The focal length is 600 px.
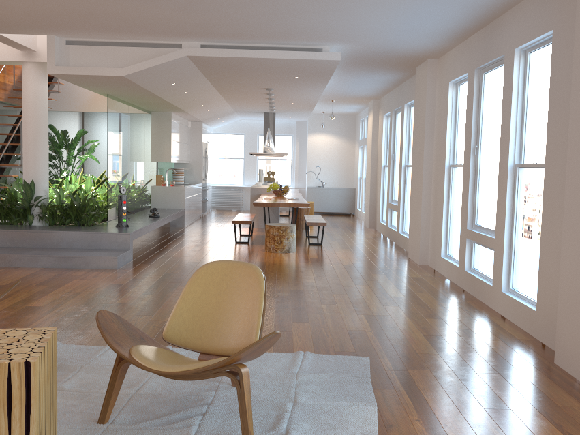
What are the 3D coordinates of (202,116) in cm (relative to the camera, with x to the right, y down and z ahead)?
(-192, -222, 1334)

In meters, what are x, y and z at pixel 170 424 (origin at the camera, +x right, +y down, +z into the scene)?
(-0.57, 0.99, 2.92)

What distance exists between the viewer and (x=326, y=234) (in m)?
11.4

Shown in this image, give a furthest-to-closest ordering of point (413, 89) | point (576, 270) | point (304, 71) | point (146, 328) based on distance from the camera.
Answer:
1. point (413, 89)
2. point (304, 71)
3. point (146, 328)
4. point (576, 270)

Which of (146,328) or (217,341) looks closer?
(217,341)

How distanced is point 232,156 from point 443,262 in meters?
10.7

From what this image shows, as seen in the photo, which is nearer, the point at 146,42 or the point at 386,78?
the point at 146,42

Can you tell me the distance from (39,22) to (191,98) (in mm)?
4016

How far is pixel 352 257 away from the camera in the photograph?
8615mm

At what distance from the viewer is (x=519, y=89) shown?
5222mm

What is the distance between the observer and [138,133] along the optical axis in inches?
430

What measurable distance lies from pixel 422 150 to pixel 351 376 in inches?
195

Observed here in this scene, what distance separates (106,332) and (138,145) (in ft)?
27.7

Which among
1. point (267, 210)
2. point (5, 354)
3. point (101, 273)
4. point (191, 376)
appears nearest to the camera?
point (5, 354)

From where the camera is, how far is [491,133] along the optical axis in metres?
5.96

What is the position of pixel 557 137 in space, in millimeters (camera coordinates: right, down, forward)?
(1936, -579, 4346)

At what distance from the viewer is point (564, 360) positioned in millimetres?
3901

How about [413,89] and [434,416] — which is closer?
[434,416]

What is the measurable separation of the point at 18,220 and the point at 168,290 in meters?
3.40

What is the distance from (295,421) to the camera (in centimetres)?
298

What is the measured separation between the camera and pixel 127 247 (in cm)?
775

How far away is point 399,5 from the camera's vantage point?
5318mm

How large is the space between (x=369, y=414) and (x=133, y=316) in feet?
8.32
